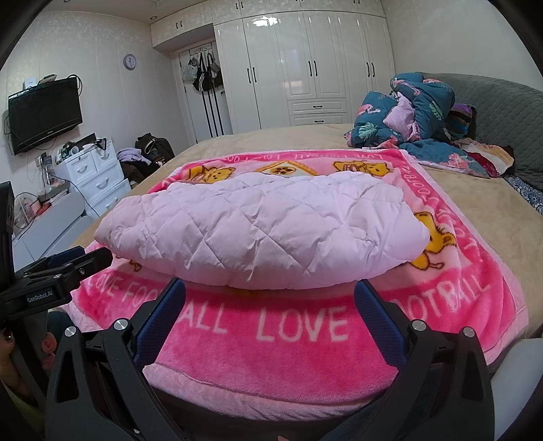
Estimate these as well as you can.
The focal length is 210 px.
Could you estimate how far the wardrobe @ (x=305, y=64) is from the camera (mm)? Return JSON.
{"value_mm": 2113}
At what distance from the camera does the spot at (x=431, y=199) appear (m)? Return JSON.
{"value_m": 0.439}
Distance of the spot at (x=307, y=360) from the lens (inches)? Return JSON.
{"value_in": 8.1}
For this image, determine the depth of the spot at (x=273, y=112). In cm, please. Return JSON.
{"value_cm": 254.4}
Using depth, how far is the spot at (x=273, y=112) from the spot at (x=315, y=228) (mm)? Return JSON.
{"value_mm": 2725}
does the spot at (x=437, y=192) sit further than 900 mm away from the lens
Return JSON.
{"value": false}
